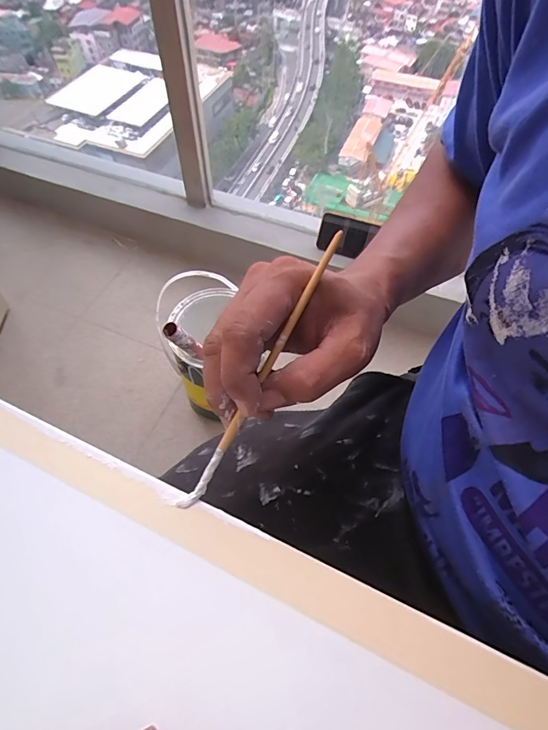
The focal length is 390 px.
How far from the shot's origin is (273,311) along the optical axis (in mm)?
204

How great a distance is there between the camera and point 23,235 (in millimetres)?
987

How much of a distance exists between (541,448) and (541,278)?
89 millimetres

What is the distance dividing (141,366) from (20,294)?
368 mm

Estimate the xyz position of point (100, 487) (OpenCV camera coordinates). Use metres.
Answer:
(-0.102, 0.072, 0.228)

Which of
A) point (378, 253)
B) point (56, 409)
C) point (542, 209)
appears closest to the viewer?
point (542, 209)

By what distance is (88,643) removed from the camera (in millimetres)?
219

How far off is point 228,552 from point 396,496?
0.147m

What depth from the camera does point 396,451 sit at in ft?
1.035

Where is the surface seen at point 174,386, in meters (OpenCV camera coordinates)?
(-0.208, 0.045, 0.809)

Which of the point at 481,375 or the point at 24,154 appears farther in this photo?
the point at 24,154

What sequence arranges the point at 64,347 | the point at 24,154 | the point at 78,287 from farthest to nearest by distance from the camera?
the point at 24,154
the point at 78,287
the point at 64,347

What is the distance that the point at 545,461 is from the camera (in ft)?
0.669

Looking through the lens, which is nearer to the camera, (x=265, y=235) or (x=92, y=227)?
(x=265, y=235)

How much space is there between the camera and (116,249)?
1029mm

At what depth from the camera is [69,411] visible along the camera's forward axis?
0.768 m

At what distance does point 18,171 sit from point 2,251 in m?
0.264

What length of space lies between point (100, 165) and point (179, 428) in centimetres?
73.5

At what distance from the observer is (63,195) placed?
3.278ft

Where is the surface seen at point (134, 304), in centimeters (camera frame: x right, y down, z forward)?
(-33.2, -14.4, 92.6)

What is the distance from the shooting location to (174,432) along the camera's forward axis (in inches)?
29.34

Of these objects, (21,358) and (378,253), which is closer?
(378,253)

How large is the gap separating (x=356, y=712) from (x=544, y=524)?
0.457ft
